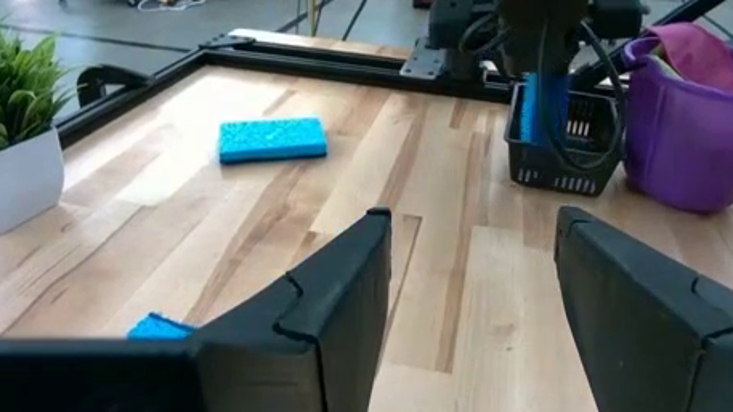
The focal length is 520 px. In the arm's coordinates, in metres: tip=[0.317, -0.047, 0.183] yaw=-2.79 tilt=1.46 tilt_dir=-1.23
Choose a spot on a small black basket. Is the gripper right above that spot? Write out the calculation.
Small black basket: at (539, 172)
Spot straight below the gripper: below the image
Error right in the image ≈ 0.108 m
Error up in the image ≈ 0.343 m
Image right, in the arm's axes = (cos(yaw), sin(yaw)) = (cos(-2.79), sin(-2.79)) = (-0.939, -0.344)
Image up, in the arm's axes = (-sin(yaw), cos(yaw)) = (0.344, -0.939)
Move = error right · image right + error up · image up = 0.108 · (-0.939, -0.344) + 0.343 · (0.344, -0.939) = (0.017, -0.359) m
Target = tip + move = (0.317, -0.047) + (0.017, -0.359) = (0.334, -0.406) m
Length of the move = √(0.017² + (-0.359)²) = 0.359 m
Lined up (within 0.02 m)? 0.359 ≥ 0.02, so no
